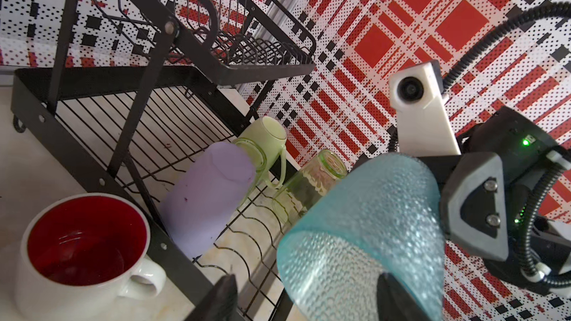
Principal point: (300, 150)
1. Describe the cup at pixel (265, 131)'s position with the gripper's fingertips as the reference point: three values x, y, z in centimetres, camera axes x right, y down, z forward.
(-7.0, -8.2, 32.0)
